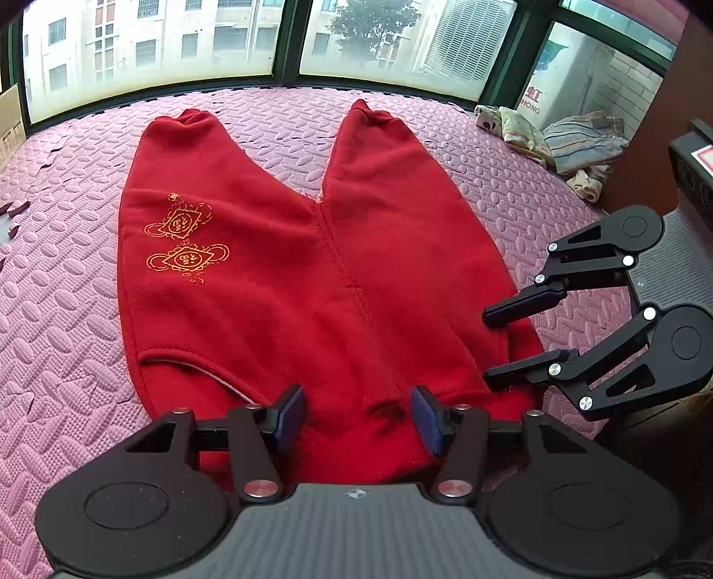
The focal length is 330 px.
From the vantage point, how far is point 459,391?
0.177m

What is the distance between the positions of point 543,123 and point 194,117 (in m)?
1.105

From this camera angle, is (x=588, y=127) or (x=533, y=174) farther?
(x=588, y=127)

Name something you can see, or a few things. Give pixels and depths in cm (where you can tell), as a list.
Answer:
- red trousers (284,303): 19.8 cm
- pink foam mat (57,286)
- windows (157,39)

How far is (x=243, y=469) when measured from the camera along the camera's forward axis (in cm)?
6.5

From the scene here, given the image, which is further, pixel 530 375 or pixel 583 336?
pixel 583 336

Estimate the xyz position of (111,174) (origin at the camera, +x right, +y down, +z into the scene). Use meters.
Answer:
(-0.282, -0.159, 0.274)

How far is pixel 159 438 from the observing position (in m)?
0.077

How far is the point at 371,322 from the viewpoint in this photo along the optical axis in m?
0.197

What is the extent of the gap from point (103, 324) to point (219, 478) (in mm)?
130

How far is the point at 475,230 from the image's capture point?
0.284m

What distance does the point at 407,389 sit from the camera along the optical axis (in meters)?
0.173

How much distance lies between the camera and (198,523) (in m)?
0.044

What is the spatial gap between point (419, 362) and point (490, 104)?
93.4cm

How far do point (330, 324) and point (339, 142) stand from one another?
268 millimetres

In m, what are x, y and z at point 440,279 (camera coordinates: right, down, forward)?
(0.058, -0.024, 0.230)

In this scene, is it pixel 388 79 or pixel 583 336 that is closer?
pixel 583 336

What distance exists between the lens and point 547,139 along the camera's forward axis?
59.4cm
